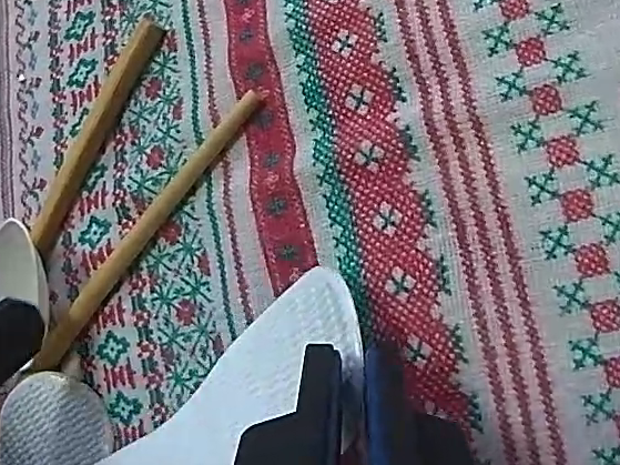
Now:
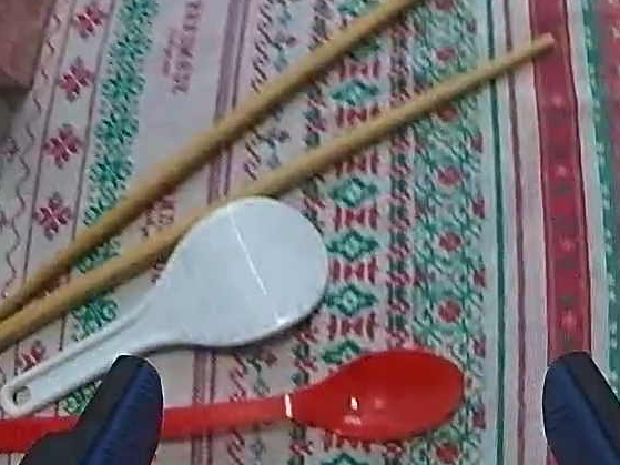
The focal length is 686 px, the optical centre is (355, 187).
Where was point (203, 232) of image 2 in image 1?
[6, 417]
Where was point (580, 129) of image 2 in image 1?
[308, 212]
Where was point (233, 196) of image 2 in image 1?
[22, 374]
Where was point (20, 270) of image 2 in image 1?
out of view
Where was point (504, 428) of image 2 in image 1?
out of view
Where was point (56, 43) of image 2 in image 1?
out of view
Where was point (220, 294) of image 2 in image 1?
out of view
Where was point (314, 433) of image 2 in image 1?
out of view
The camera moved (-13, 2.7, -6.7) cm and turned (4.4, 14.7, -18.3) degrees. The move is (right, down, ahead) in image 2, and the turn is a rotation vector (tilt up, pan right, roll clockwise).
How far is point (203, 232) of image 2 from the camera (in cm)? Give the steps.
Same point in image 1: (6, 417)
Lens distortion: too large to triangulate
Depth by eye ≈ 22.1 cm
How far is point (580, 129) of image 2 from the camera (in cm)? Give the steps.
Same point in image 1: (308, 212)
Lens distortion: too large to triangulate
Depth by eye ≈ 22.1 cm
